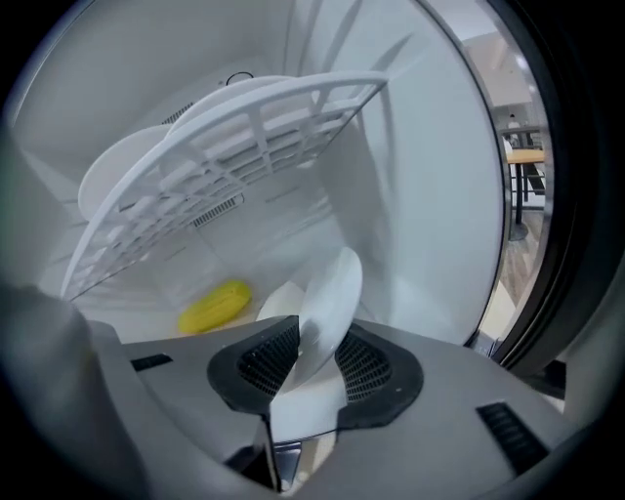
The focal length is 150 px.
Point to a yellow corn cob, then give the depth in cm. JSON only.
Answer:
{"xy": [216, 304], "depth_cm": 19.0}

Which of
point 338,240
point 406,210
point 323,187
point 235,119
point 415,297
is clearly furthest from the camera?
point 338,240

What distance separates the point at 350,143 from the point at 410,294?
0.145 meters

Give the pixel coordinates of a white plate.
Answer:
(326, 293)

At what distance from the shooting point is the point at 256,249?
0.218 metres

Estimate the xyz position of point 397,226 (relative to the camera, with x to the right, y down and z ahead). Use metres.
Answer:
(0.066, -0.017, 0.107)

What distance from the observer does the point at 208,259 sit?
0.676 feet

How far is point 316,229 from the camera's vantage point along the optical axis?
9.05 inches

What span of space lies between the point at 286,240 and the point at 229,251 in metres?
0.092

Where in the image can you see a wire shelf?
(225,166)

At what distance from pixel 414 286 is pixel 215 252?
263 mm

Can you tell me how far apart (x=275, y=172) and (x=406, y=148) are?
0.178 meters

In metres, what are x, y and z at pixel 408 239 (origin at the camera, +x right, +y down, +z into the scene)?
(0.073, -0.006, 0.102)

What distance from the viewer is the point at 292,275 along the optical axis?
23.5 cm

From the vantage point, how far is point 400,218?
0.100 meters

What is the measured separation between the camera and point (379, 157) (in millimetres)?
89

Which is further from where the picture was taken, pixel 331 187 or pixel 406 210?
pixel 331 187

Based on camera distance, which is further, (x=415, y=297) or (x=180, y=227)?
(x=180, y=227)

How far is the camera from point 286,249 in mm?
227

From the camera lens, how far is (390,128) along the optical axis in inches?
2.68
